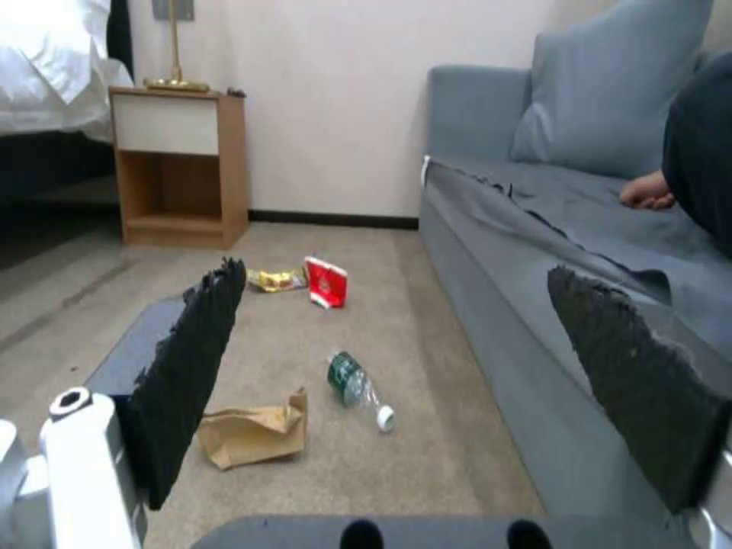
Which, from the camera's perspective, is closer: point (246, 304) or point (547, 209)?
point (547, 209)

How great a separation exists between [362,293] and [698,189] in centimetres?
85.3

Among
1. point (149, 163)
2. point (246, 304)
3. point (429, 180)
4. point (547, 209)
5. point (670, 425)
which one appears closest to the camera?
point (670, 425)

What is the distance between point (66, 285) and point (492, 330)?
3.969 feet

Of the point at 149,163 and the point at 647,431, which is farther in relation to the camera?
the point at 149,163

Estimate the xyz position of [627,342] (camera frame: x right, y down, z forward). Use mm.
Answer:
(69, 13, 98)

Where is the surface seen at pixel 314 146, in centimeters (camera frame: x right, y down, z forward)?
(-24.9, -46.3, 176.2)

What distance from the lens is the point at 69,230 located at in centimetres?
154.0

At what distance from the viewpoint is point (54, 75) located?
1.084 metres

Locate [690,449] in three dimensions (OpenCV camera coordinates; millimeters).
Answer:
(70, 28, 80)

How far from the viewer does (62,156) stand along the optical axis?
1.222m

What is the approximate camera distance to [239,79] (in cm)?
169.4

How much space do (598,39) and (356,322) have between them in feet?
3.541

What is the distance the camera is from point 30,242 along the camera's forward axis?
139.2 centimetres

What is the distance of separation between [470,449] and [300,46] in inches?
59.36

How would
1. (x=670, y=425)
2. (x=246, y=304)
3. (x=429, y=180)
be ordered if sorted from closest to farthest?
1. (x=670, y=425)
2. (x=246, y=304)
3. (x=429, y=180)

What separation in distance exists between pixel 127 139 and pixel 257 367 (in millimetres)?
972

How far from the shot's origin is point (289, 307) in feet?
3.561

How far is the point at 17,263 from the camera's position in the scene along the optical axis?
4.010 feet

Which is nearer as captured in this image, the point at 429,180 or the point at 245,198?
the point at 429,180

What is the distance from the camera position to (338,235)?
1706 millimetres

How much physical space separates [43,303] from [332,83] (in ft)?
4.078

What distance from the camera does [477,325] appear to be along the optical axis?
85.8cm
